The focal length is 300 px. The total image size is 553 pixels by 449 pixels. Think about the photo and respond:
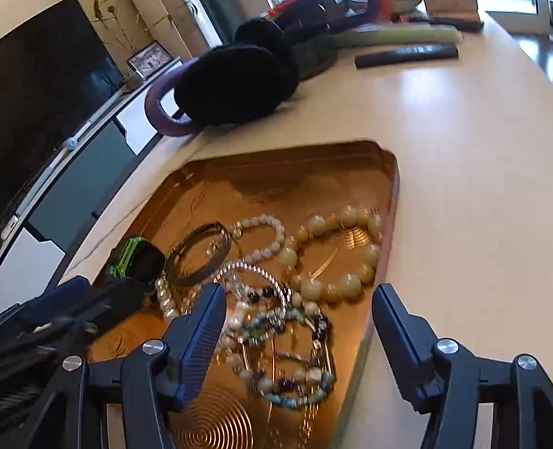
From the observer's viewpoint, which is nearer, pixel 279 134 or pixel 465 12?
pixel 279 134

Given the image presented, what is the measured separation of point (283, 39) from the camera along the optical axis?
292 mm

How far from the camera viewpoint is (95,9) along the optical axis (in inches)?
40.61

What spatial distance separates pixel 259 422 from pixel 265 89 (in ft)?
1.045

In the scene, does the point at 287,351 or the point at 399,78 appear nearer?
the point at 287,351

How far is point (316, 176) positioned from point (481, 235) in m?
0.139

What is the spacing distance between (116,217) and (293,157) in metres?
0.260

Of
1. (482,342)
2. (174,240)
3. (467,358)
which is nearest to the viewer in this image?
(467,358)

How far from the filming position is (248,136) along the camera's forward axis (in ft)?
1.126

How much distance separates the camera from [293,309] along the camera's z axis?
0.166 meters

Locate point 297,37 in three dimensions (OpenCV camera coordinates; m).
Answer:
(0.027, -0.275, 0.369)

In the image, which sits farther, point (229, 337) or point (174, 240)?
point (174, 240)

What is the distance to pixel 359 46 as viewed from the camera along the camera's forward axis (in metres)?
0.421

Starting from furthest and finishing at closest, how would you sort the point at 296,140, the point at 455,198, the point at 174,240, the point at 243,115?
1. the point at 243,115
2. the point at 296,140
3. the point at 174,240
4. the point at 455,198

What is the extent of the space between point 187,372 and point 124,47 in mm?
1747

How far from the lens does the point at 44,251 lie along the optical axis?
34.56 inches

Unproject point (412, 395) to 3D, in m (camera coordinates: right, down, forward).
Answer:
(0.038, 0.049, 0.067)

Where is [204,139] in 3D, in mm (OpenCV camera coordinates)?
(-103, -117, 392)

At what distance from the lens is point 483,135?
19.4 cm

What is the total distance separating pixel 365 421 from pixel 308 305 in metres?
0.073

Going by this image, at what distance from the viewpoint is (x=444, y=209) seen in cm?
17.1

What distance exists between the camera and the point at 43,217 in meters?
0.873

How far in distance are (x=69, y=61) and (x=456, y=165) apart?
1.551 metres
